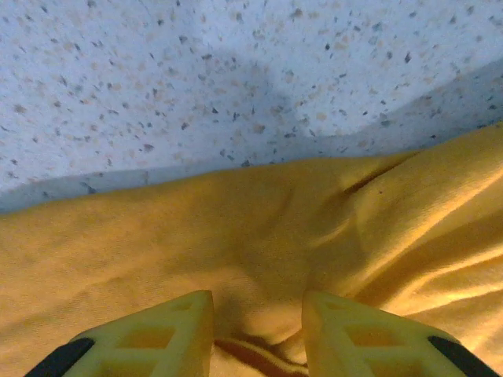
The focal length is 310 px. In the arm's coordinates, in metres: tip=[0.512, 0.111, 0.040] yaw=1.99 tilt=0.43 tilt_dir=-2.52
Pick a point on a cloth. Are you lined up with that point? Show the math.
Cloth: at (397, 233)
Spot straight below the gripper: (260, 291)
Offset right in the picture ≈ 0.042 m
Offset up in the picture ≈ 0.022 m
Picture right, in the arm's axes = (cos(yaw), sin(yaw)) = (cos(1.99), sin(1.99)) = (-0.407, 0.913)
Picture up, in the arm's axes = (-sin(yaw), cos(yaw)) = (-0.913, -0.407)
Move = offset right · picture right + offset up · picture up = 0.042 · (-0.407, 0.913) + 0.022 · (-0.913, -0.407) = (-0.037, 0.029) m
New position = tip + move = (0.512, 0.111) + (-0.037, 0.029) = (0.475, 0.140) m
Length of the move = √((-0.037)² + 0.029²) = 0.047 m
Lined up (within 0.02 m)? 0.047 ≥ 0.02, so no
